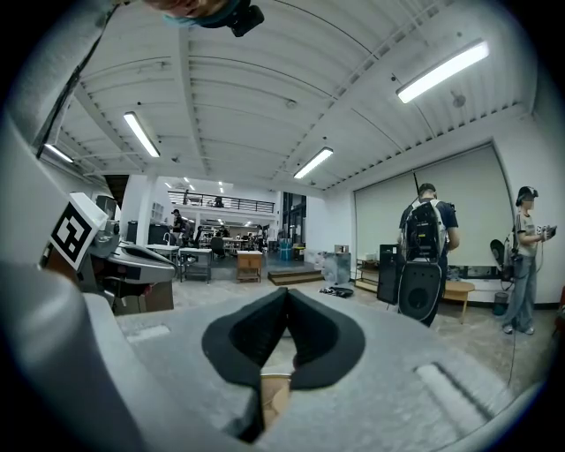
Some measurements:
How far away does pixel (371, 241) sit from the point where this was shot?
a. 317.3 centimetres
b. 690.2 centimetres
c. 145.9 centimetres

a. 317.3 centimetres

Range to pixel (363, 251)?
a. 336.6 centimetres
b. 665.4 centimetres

a. 336.6 centimetres

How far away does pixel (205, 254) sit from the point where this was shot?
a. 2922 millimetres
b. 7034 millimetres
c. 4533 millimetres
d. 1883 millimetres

a. 2922 millimetres

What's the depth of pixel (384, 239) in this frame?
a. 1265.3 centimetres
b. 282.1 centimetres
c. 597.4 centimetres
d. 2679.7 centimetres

b. 282.1 centimetres

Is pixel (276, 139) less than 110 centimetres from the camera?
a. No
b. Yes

a. No

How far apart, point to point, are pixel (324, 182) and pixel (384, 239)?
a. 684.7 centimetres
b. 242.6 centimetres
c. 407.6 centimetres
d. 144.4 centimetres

b. 242.6 centimetres

